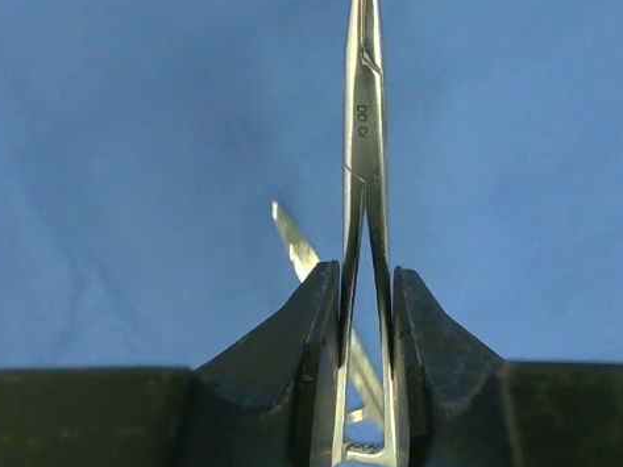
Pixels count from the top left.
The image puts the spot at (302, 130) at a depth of 0.220m.
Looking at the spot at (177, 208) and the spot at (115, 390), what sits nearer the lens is the spot at (115, 390).
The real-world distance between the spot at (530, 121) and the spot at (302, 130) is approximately 0.086m.
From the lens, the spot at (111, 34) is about 0.218m away.
